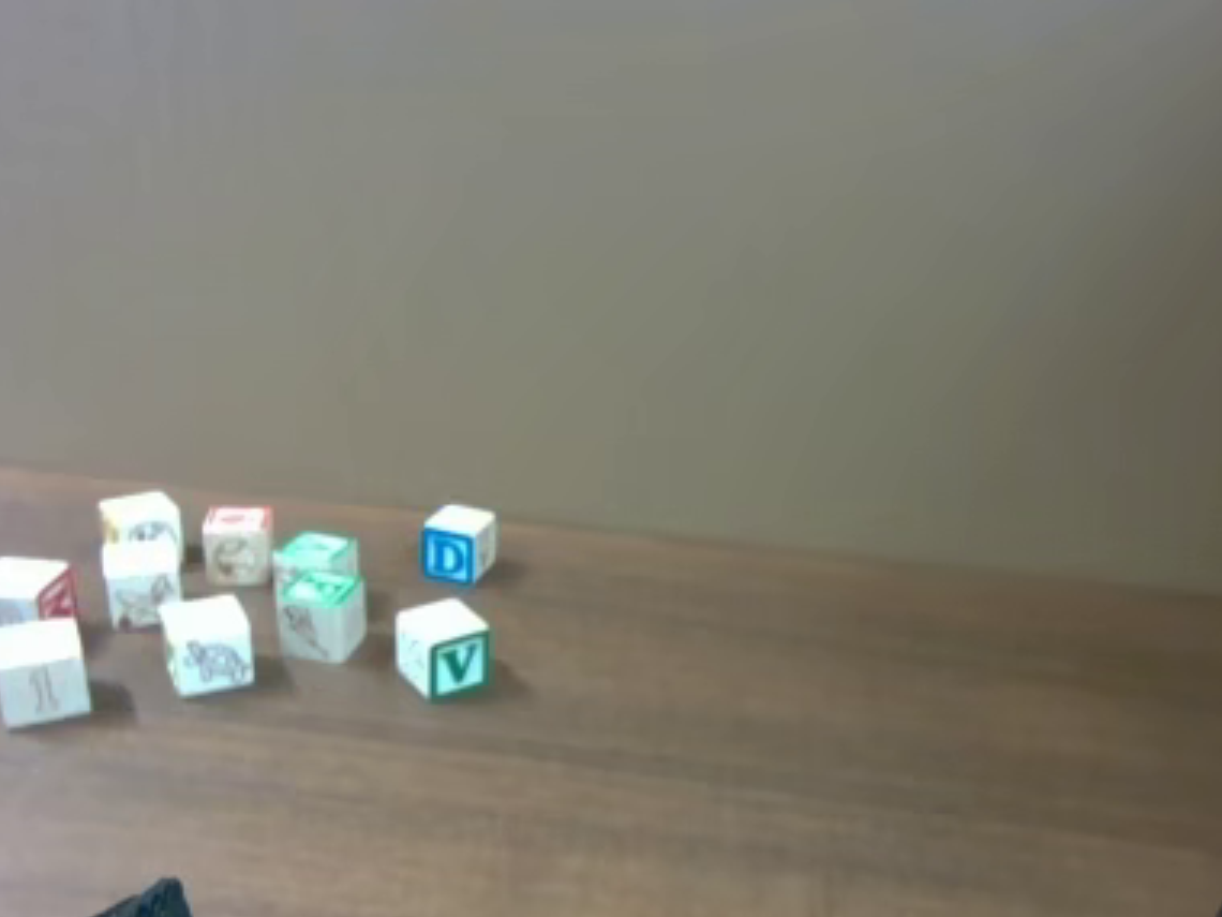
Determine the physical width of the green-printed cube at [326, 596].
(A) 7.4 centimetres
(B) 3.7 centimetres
(B) 3.7 centimetres

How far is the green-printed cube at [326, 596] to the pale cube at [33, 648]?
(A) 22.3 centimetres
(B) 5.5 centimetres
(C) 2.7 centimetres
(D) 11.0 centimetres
(D) 11.0 centimetres

